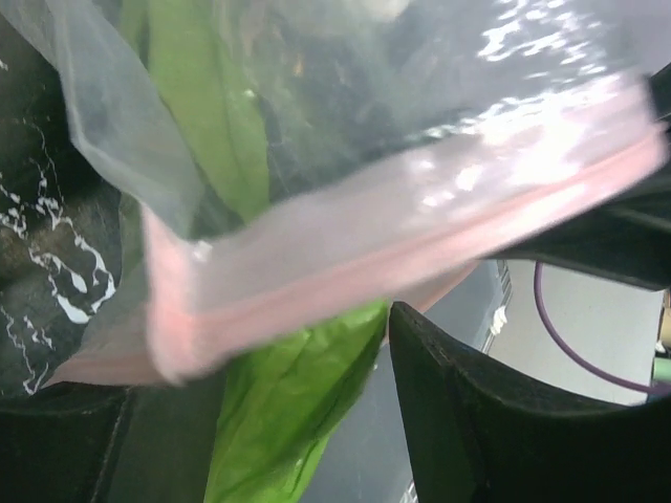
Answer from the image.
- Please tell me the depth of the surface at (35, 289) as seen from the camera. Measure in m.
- About 0.265 m from the camera.
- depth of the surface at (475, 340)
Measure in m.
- Approximately 0.856 m.
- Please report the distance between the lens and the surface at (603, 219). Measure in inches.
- Maybe 4.4 in.
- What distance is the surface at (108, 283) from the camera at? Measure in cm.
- Close to 30.1 cm.
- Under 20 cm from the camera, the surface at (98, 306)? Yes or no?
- No
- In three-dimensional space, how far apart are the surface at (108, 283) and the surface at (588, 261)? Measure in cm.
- Looks like 28.5 cm.
